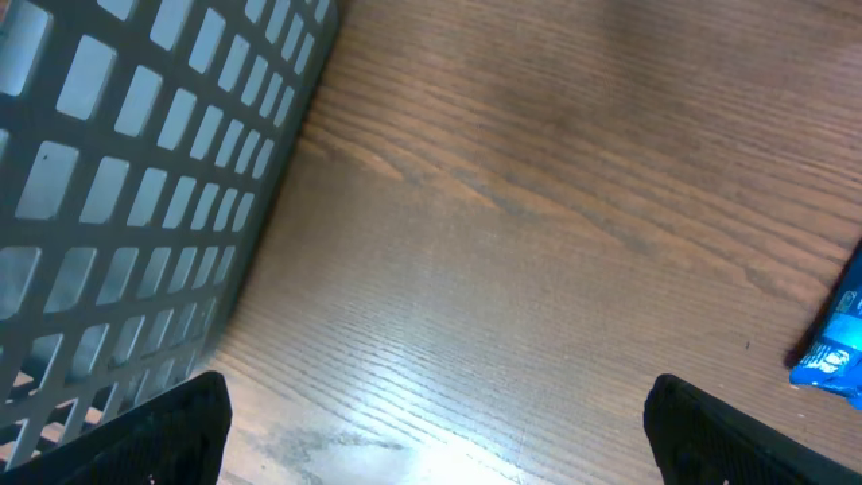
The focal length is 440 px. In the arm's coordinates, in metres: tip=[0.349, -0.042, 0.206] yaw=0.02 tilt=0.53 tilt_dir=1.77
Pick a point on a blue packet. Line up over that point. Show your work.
Blue packet: at (827, 369)
Where the gripper would land: (463, 310)
Offset right in the picture ~ 0.224 m
Offset up in the picture ~ -0.030 m
Picture right, in the arm's axes = (cos(yaw), sin(yaw)) = (cos(0.02), sin(0.02)) = (1.000, 0.020)
Picture up, in the arm's axes = (-sin(yaw), cos(yaw)) = (-0.020, 1.000)
Move = offset right * picture right + offset up * picture up = 0.224 * (1.000, 0.020) + (-0.030) * (-0.020, 1.000) = (0.225, -0.026) m
New position = tip + move = (0.349, -0.042) + (0.225, -0.026) = (0.574, -0.068) m
Distance to move = sqrt(0.225**2 + (-0.026)**2) = 0.226 m
Lined up already (within 0.02 m)? 0.226 >= 0.02, so no
